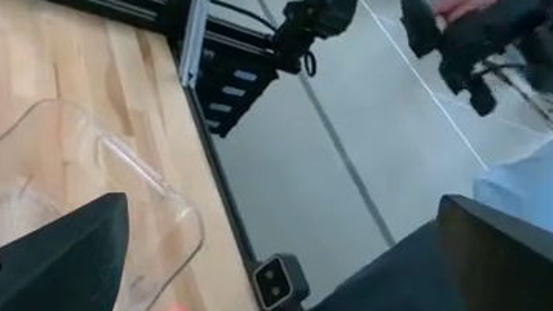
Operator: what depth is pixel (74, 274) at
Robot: about 79 mm
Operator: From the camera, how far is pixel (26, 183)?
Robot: about 444 mm
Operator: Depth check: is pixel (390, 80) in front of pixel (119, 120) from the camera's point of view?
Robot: no
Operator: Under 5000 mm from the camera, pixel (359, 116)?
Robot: yes
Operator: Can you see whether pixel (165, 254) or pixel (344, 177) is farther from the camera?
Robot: pixel (344, 177)
